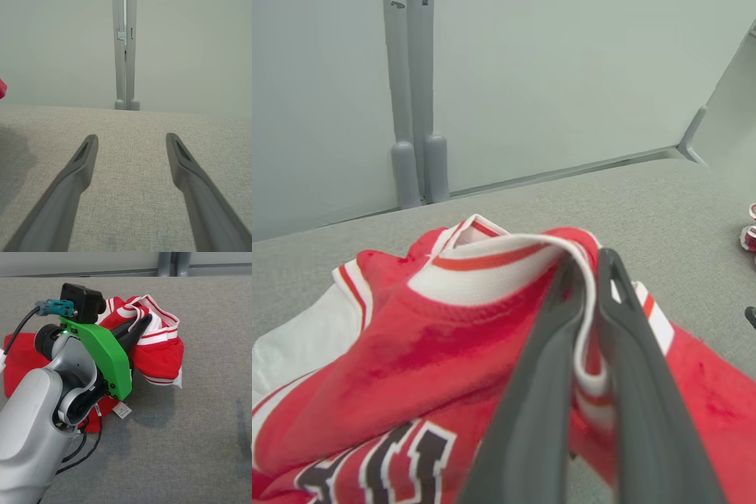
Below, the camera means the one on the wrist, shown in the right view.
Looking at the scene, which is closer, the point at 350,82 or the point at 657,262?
the point at 657,262

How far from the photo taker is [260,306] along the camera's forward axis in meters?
0.297

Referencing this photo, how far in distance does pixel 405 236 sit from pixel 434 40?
352 mm

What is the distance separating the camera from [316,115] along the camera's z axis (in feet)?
1.868

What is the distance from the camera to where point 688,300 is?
35.4 cm

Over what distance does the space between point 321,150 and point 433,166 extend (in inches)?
7.35

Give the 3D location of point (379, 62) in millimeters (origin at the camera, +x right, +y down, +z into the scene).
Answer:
(-182, -282, 540)

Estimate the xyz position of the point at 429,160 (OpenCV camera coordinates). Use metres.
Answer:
(-0.140, -0.179, 0.705)

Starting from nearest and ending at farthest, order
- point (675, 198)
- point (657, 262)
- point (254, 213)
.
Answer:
point (657, 262) < point (675, 198) < point (254, 213)

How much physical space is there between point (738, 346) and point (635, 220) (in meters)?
0.195

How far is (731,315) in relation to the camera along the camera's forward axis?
34.3cm

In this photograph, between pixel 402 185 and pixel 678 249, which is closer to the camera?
pixel 678 249

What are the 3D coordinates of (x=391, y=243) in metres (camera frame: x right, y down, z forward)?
(-0.103, -0.008, 0.350)

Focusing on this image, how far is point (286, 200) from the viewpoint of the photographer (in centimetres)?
64.0

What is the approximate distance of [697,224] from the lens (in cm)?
44.5

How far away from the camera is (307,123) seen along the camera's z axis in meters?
0.572

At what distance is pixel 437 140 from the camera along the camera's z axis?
2.220 ft

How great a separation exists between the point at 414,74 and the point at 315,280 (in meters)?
0.400

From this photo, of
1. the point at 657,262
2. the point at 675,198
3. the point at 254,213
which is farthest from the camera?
the point at 254,213

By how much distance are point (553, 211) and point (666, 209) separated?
0.598ft

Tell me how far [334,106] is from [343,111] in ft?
0.042

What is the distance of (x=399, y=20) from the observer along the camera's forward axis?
503mm
